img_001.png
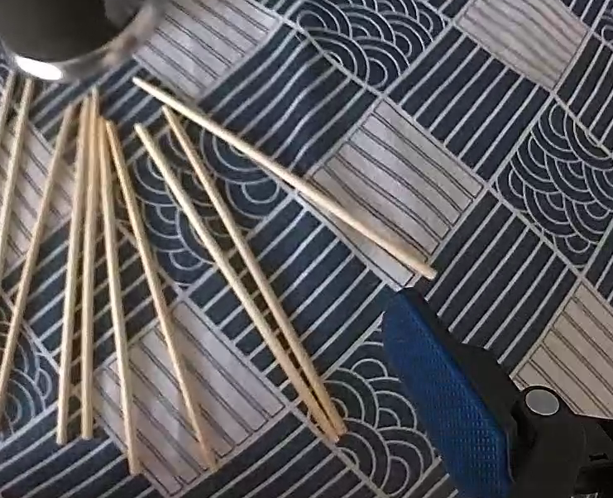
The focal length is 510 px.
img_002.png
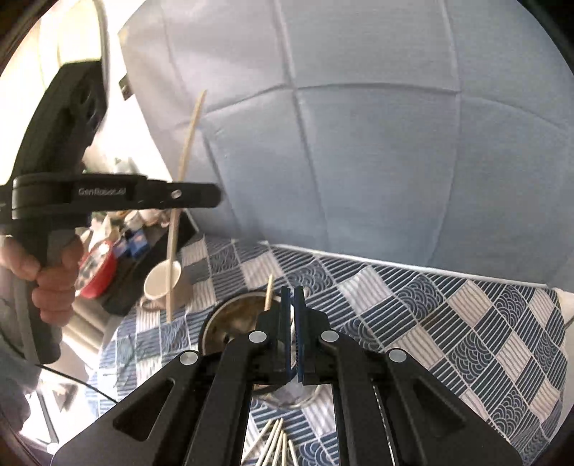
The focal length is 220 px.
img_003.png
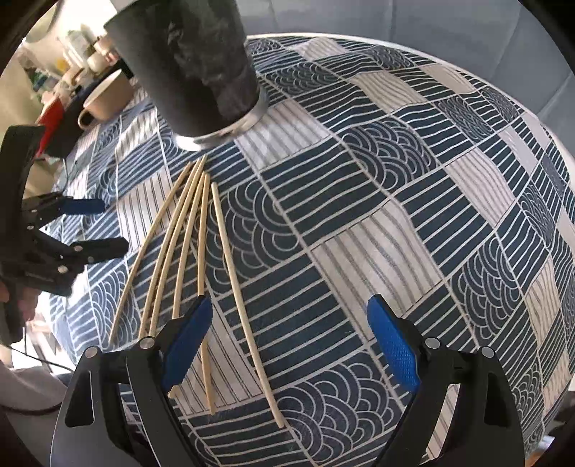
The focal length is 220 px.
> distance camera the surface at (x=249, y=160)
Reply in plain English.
The image puts the surface at (x=249, y=160) at a depth of 18.1 cm.
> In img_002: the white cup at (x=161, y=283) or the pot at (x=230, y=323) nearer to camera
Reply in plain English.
When the white cup at (x=161, y=283) and the pot at (x=230, y=323) are compared by distance to the camera, the closer is the pot.
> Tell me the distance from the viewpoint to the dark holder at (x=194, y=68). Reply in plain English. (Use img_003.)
The camera is separated from the dark holder at (x=194, y=68) by 11.8 cm.
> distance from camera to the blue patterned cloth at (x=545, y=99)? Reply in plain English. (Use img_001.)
In camera coordinates, the blue patterned cloth at (x=545, y=99) has a depth of 27.2 cm.
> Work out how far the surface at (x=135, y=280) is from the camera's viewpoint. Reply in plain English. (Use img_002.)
Seen from the camera, the surface at (x=135, y=280) lies at a depth of 44.8 cm.
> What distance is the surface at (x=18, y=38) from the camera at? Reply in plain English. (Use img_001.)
The surface at (x=18, y=38) lies at roughly 23.4 cm from the camera.
